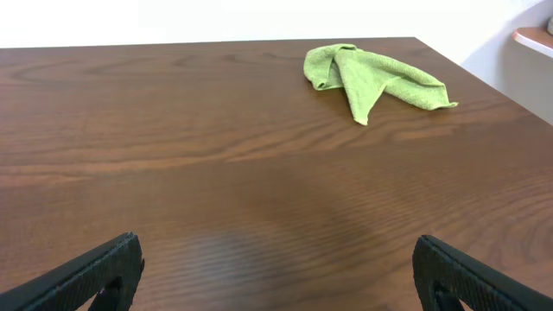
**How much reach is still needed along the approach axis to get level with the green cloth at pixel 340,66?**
38.0 cm

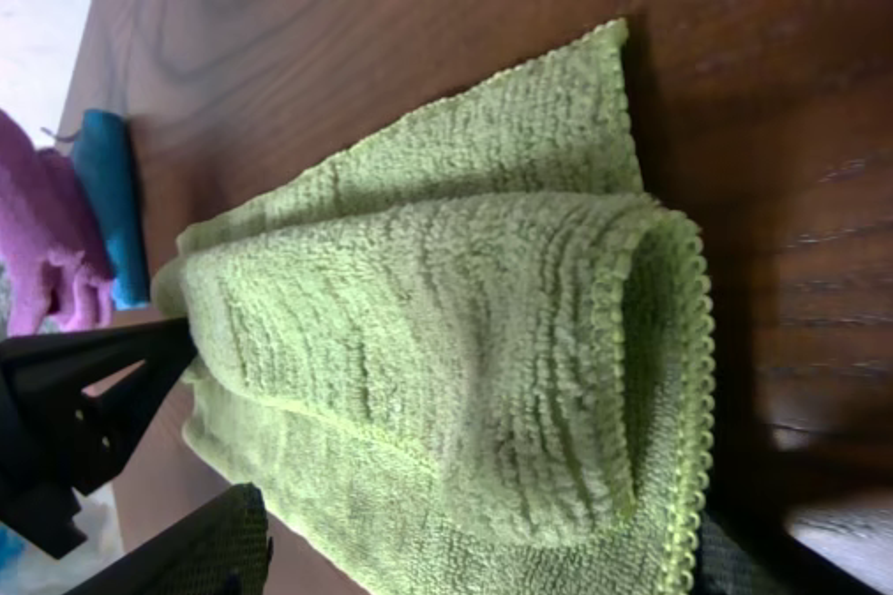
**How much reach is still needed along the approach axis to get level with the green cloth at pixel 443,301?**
2.4 cm

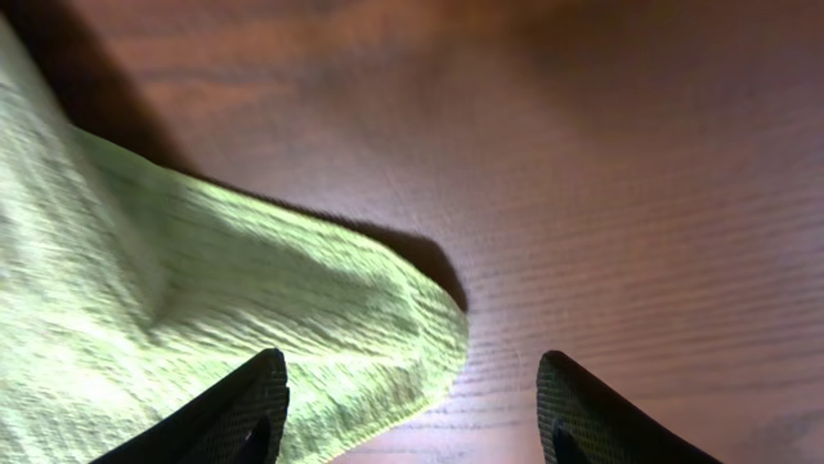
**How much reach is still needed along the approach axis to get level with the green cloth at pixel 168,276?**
6.6 cm

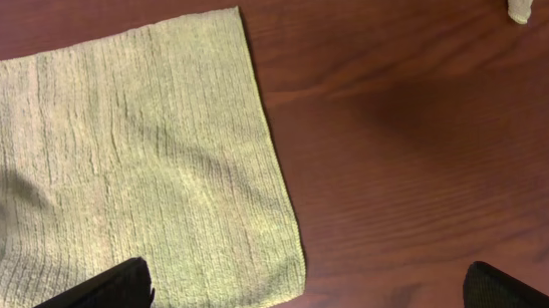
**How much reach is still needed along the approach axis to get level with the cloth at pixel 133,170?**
21.1 cm

